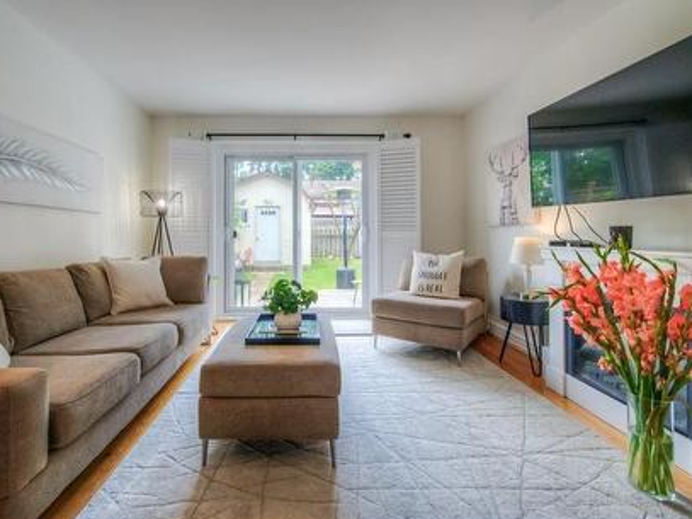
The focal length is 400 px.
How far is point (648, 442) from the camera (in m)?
1.450
